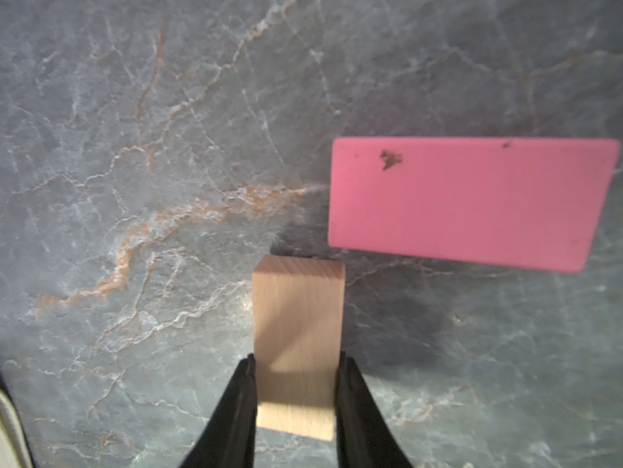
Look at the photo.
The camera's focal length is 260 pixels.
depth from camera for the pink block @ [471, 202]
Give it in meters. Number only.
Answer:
0.067
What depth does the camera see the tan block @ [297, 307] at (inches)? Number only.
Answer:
3.2
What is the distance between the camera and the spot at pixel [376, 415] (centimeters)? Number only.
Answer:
7.2
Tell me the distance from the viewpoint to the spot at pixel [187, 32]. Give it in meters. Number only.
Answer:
0.082
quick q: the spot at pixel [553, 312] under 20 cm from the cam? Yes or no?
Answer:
Yes
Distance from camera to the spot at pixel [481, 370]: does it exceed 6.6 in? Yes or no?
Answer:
No
